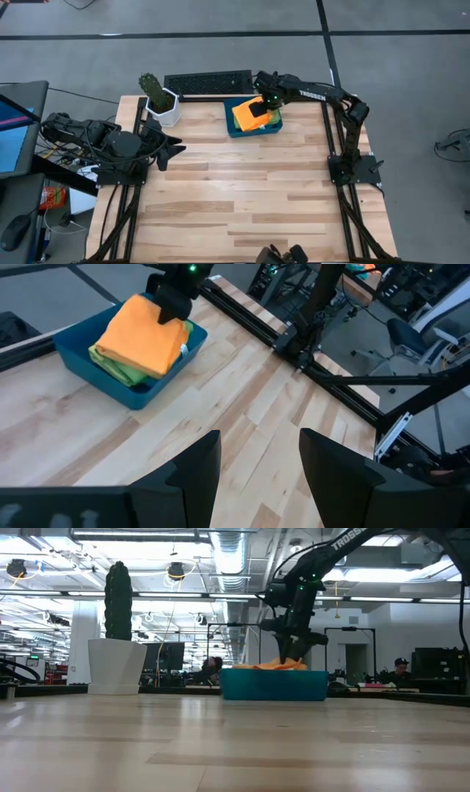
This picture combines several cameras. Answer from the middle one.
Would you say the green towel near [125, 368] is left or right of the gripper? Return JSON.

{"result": "left"}

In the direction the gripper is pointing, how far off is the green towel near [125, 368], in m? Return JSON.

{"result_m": 0.330}

